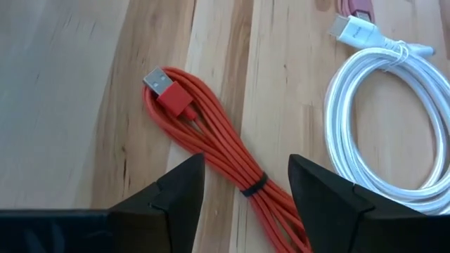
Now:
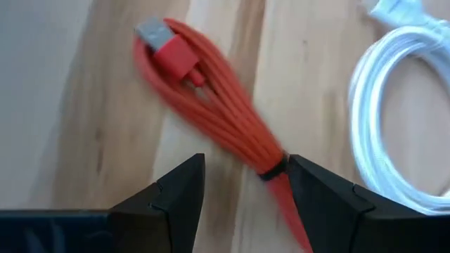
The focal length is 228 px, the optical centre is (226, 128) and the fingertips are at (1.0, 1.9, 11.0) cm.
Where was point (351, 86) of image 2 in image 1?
[326, 99]
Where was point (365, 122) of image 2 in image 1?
[338, 128]
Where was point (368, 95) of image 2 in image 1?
[340, 105]
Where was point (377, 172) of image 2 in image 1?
[352, 171]
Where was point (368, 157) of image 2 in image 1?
[343, 158]
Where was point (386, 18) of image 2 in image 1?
[352, 42]
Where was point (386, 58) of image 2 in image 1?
[354, 74]
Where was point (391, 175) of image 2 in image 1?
[366, 173]
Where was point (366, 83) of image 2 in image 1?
[338, 96]
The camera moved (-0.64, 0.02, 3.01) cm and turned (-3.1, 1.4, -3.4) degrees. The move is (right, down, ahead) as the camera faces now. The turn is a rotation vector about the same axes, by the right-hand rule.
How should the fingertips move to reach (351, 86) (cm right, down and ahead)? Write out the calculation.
In image 1: (326, 99)
Lens distortion: small
Without the rotation = (326, 99) rotated by (3.1, -1.4, 3.4) degrees = (322, 93)
Shift in x = 322 − 351 = -29 px
Pixels from centre = 322 − 226 = 96 px
Depth = (focal length × move right − pixels from centre × move ahead) / shift = (228 × (-0.64) − 96 × 3.01) / (-29) = (-145.92 − 288.96) / (-29) = -434.88 / (-29) = 15.0 cm
Right of the camera = (x − centre x) × depth / focal length = (351 − 226) × 15.0 / 228 = 8.2 cm
Down from the camera = (y − centre y) × depth / focal length = (86 − 128) × 15.0 / 228 = -2.8 cm
Offset = (right, down, depth) − fingertips = (8.2, -2.8, 15.0) − (1.0, 1.9, 11.0) = (7.2, -4.7, 4.0) cm
Would closing now pinch that exact spot? no
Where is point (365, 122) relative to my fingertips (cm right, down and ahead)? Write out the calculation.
In image 1: (338, 128)
Lens distortion: small
Without the rotation = (338, 128) rotated by (3.1, -1.4, 3.4) degrees = (331, 122)
Shift in x = 331 − 365 = -34 px
Pixels from centre = 331 − 226 = 105 px
Depth = (focal length × move right − pixels from centre × move ahead) / shift = (228 × (-0.64) − 105 × 3.01) / (-34) = (-145.92 − 316.05) / (-34) = -461.97 / (-34) = 13.6 cm
Right of the camera = (x − centre x) × depth / focal length = (365 − 226) × 13.6 / 228 = 8.3 cm
Down from the camera = (y − centre y) × depth / focal length = (122 − 128) × 13.6 / 228 = -0.4 cm
Offset = (right, down, depth) − fingertips = (8.3, -0.4, 13.6) − (1.0, 1.9, 11.0) = (7.3, -2.3, 2.6) cm
Would closing now pinch that exact spot? no
